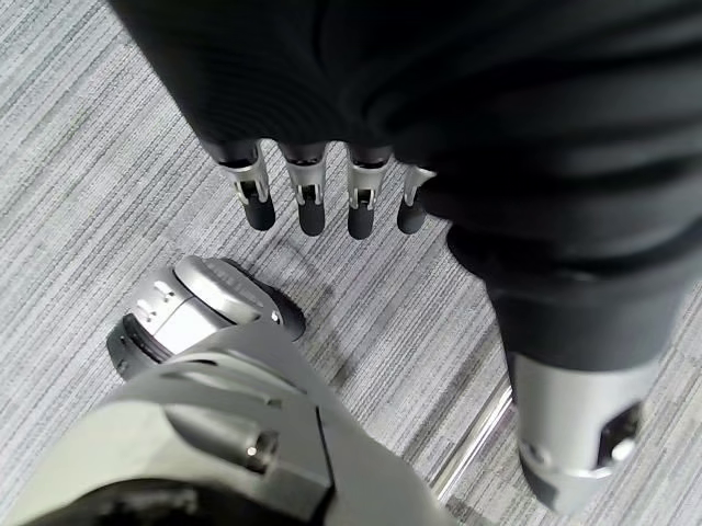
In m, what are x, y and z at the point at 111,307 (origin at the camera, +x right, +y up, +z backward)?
(-0.391, -0.039, -0.547)

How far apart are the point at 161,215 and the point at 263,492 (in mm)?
555

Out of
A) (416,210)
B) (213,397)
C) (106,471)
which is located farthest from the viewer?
(416,210)

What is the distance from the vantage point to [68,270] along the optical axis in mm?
534

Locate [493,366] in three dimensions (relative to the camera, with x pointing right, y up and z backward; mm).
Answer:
(257, -159, -653)

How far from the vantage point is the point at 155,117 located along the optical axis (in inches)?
21.30

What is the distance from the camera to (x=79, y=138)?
0.527 m

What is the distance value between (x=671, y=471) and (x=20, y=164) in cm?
133.2

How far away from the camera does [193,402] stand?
0.417 ft

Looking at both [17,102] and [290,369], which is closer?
[290,369]

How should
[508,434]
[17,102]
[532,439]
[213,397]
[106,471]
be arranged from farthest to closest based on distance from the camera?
[508,434] > [17,102] > [213,397] > [106,471] > [532,439]

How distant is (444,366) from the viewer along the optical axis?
639mm

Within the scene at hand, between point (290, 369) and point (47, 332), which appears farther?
point (47, 332)

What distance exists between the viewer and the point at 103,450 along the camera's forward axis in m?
0.107

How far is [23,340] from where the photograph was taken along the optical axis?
0.529 metres

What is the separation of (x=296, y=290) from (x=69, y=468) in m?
0.490

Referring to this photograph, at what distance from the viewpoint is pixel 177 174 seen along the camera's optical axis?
550mm

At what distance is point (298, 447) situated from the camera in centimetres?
12.8

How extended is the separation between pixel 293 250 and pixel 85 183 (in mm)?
331

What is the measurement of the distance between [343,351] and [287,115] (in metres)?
0.551

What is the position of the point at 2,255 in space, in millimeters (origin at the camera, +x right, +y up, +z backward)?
(-541, 42, -519)

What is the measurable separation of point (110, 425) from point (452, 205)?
0.129 m

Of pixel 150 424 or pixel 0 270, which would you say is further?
pixel 0 270
